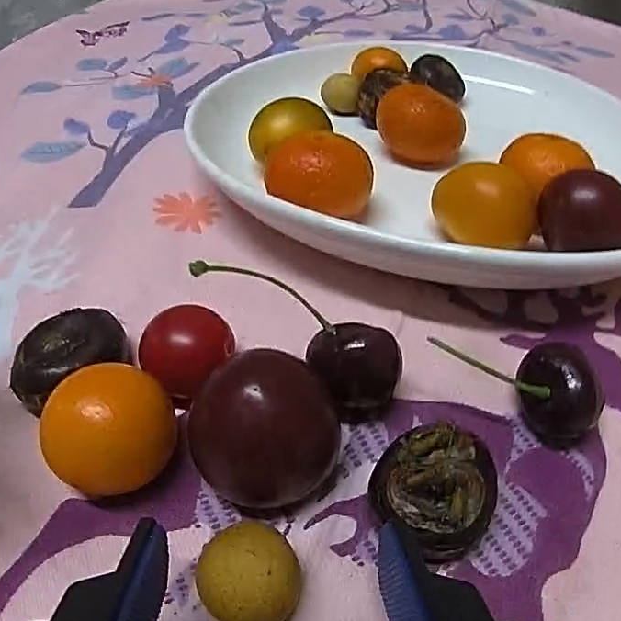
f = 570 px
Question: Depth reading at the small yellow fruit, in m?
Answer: 0.122 meters

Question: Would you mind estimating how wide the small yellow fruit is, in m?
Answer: 0.026 meters

